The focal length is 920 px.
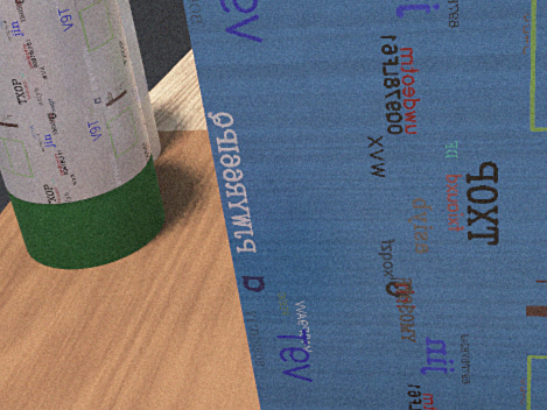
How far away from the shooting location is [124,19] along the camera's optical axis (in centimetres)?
50.9

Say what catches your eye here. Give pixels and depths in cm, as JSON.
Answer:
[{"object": "box", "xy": [391, 198], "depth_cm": 24.8}]

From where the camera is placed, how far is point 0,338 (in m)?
0.43

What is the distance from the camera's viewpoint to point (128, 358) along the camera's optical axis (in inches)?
16.02

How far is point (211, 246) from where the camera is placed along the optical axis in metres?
0.47

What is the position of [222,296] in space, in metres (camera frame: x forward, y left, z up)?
(0.435, 0.024, -0.043)

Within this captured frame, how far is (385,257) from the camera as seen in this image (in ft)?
0.85

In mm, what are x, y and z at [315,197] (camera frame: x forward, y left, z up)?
(253, -12, 2)

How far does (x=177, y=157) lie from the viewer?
55.6 cm

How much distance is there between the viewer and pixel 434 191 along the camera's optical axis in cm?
24.4

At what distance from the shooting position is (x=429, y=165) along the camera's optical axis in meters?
0.24
